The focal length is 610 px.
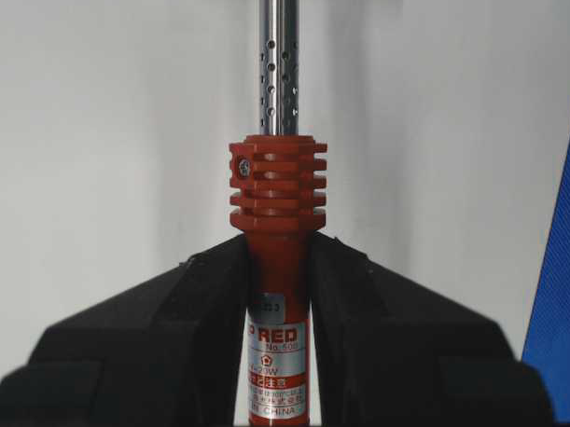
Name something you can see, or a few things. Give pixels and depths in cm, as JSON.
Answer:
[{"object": "soldering iron", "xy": [276, 271], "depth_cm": 14.9}]

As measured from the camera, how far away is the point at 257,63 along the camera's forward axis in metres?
0.192

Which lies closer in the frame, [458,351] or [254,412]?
[458,351]

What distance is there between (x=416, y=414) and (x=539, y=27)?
176 mm

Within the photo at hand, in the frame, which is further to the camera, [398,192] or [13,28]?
[398,192]

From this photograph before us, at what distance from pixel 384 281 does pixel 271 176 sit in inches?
1.93

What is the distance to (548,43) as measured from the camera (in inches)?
8.24

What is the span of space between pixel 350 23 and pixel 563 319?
162mm

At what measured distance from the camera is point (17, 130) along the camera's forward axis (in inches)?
7.33

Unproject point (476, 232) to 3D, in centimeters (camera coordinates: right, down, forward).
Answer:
(7.4, 0.7, 23.4)

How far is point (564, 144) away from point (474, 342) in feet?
0.561

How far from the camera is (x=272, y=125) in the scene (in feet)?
0.503

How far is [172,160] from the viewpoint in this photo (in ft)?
0.654

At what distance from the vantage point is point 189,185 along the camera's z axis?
0.204 m

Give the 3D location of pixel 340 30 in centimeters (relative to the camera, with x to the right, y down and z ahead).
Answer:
(1.7, -5.8, 19.3)

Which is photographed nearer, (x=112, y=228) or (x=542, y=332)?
(x=112, y=228)

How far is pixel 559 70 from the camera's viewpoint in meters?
0.214

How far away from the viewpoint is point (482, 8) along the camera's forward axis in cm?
20.0
